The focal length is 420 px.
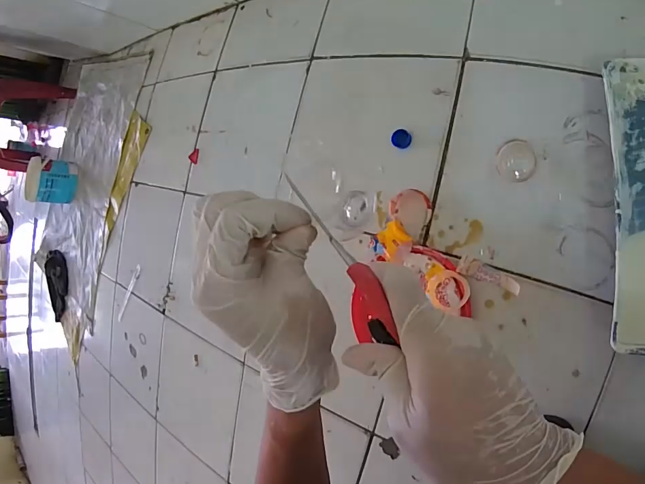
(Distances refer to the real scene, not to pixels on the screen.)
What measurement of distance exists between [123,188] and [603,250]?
1222mm

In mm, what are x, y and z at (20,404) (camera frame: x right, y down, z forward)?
(-2222, 1086, 2286)

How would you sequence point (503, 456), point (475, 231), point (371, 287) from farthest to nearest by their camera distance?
point (475, 231) → point (371, 287) → point (503, 456)

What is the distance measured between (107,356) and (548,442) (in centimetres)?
134.9

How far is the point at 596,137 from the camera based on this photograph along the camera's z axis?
461 mm

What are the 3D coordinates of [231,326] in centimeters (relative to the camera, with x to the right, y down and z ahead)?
(-5.1, 4.6, 22.9)

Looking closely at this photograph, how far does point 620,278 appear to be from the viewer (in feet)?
1.20

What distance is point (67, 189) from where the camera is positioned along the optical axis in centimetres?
142.3

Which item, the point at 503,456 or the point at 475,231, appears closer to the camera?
the point at 503,456

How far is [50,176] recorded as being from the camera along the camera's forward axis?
137.1 cm

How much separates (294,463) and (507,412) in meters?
0.18

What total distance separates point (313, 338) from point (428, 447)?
0.293ft

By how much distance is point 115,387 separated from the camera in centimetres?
117.1

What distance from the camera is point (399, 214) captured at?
619 millimetres

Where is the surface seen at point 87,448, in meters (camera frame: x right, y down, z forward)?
(-0.985, 0.809, 1.373)

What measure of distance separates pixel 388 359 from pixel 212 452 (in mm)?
840

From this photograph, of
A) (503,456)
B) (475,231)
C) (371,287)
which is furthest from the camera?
(475,231)

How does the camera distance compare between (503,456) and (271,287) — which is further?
(271,287)

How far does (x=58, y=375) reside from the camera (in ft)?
5.14

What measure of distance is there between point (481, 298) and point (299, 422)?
361 millimetres

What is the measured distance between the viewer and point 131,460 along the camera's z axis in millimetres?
1113

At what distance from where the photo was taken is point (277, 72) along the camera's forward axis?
81.4cm
